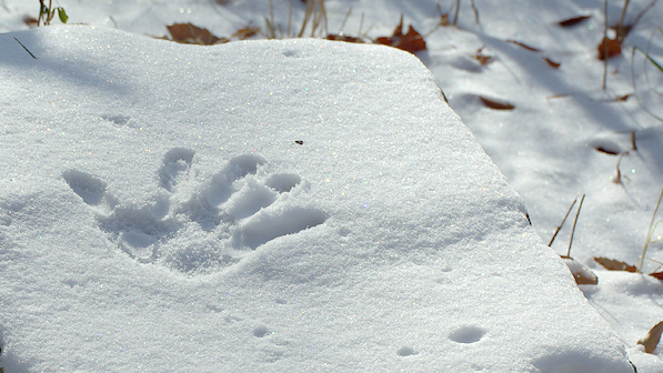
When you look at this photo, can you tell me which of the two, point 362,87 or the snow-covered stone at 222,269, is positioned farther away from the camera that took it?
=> Point 362,87
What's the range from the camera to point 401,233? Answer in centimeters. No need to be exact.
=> 70 cm
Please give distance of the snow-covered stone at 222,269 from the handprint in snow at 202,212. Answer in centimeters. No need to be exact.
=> 6 cm
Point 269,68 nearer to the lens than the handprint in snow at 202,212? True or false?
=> False
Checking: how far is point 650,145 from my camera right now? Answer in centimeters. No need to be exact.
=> 106 cm
